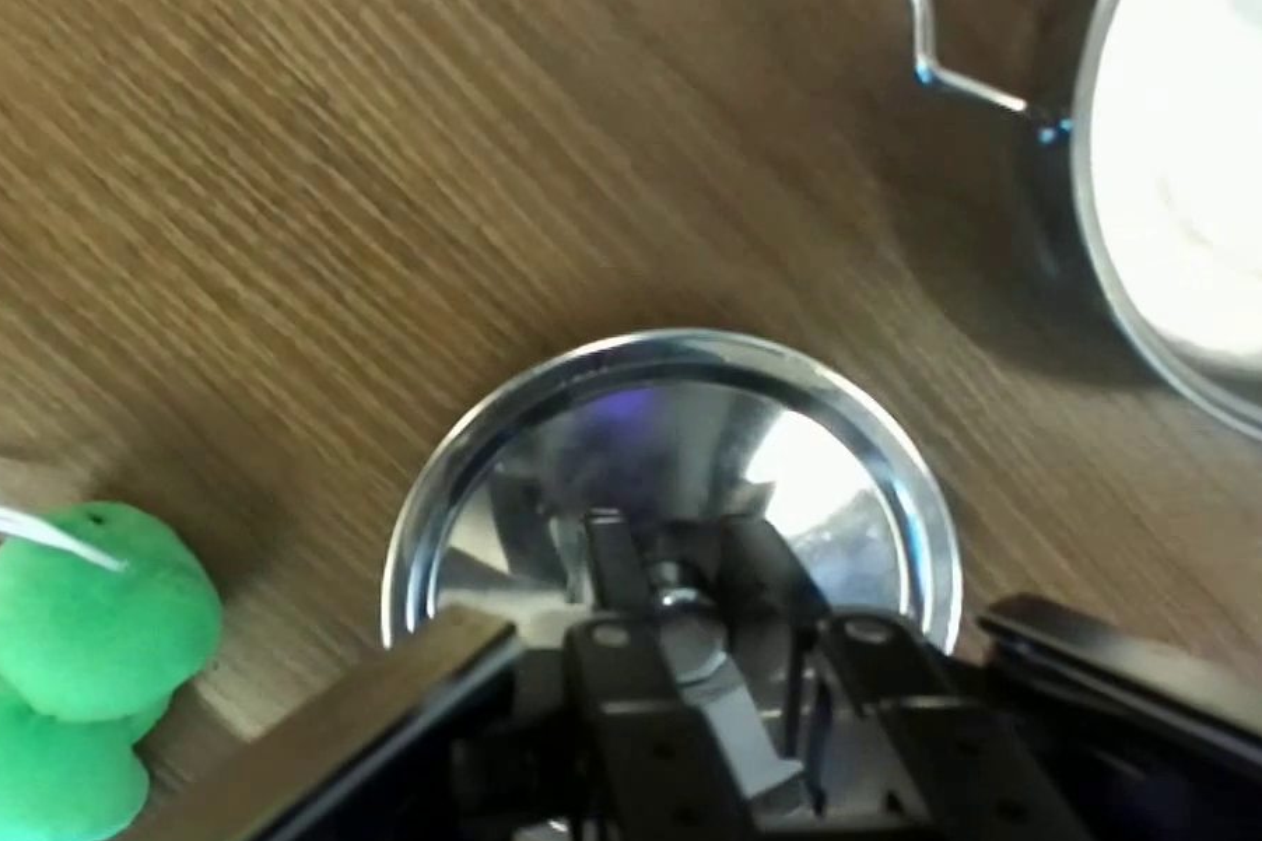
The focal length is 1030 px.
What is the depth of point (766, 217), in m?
0.171
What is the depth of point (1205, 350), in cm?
16.9
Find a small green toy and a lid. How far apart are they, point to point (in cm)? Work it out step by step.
Small green toy: at (24, 705), depth ≈ 17.5 cm
Lid: at (677, 421), depth ≈ 17.2 cm
Difference in the image plane ≈ 12.1 cm
Depth difference = 17.5 − 17.2 = 0.3 cm
Straight-line distance = √(difference in the image plane² + depth difference²) = √(12.1² + 0.3²) = 12.1 cm
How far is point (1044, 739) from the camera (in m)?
0.114
